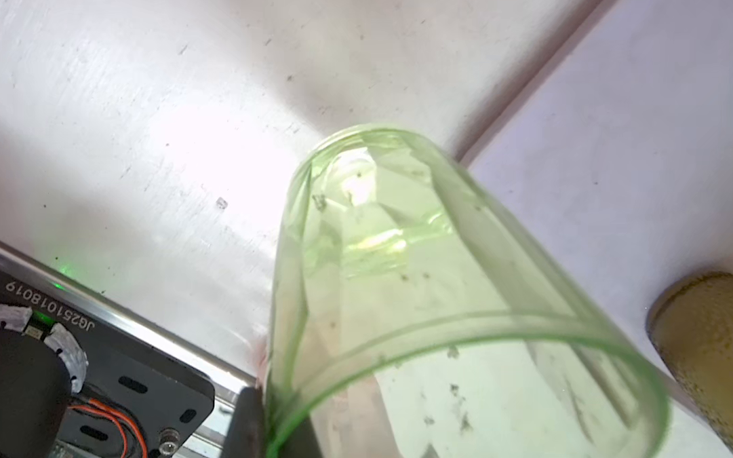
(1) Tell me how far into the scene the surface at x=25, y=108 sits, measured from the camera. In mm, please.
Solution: 153mm.
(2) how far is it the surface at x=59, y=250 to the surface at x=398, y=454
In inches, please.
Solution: 6.5in.
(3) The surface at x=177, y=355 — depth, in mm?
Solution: 234mm.
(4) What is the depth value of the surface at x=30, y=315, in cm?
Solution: 18.9cm.
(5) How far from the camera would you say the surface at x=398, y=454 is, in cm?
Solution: 13.0cm.
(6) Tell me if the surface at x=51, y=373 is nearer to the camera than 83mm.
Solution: No.
